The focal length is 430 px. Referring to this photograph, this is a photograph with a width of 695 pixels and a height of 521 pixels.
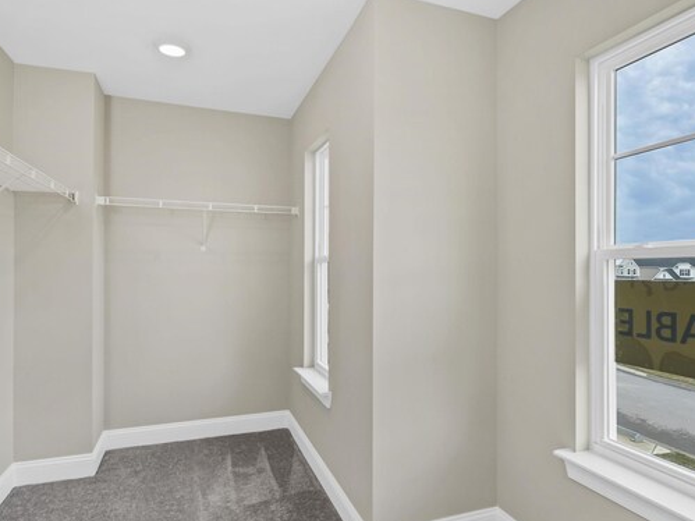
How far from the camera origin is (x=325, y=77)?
2.68m

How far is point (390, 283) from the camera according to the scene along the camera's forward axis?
1907 millimetres

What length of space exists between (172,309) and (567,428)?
281 centimetres

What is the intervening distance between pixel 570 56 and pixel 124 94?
2.93m

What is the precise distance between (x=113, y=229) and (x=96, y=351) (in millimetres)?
884

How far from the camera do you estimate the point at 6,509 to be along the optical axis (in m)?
2.46

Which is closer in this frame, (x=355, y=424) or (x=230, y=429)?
(x=355, y=424)

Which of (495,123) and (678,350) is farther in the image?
(495,123)

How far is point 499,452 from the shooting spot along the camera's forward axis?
2033 mm

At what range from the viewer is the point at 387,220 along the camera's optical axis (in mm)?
1913

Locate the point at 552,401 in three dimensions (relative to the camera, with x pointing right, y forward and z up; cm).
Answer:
(85, 173, -59)

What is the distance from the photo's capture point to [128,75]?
115 inches

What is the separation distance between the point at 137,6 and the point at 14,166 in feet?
3.06

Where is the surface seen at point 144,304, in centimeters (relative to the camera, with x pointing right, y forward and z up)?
(-150, 332, -33)

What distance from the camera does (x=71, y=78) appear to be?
2858 mm

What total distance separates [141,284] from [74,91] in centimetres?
133

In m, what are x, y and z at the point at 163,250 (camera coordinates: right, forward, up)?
(-1.38, 3.37, 0.08)

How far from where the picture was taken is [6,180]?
7.88ft

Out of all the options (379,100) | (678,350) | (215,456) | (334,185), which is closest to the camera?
(678,350)

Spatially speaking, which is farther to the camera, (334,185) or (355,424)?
(334,185)

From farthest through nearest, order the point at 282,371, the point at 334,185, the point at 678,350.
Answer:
the point at 282,371, the point at 334,185, the point at 678,350

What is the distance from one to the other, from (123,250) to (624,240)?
125 inches

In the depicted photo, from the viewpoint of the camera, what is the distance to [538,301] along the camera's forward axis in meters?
1.81
